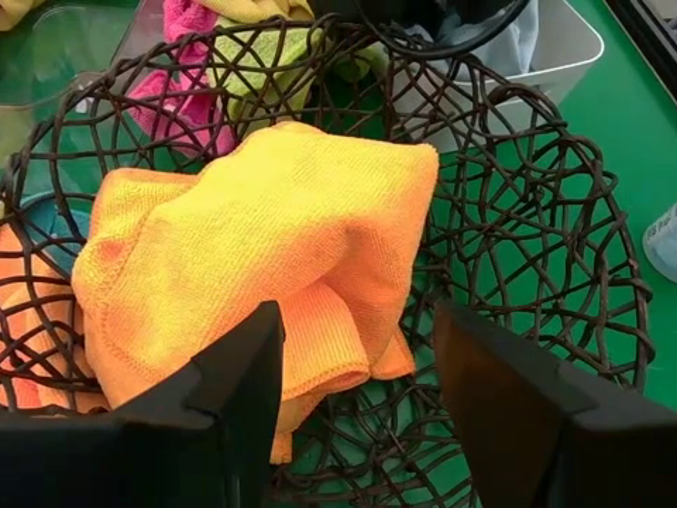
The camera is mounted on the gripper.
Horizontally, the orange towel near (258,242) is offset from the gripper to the left.
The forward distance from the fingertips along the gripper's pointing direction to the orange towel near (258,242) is 3.3 inches.
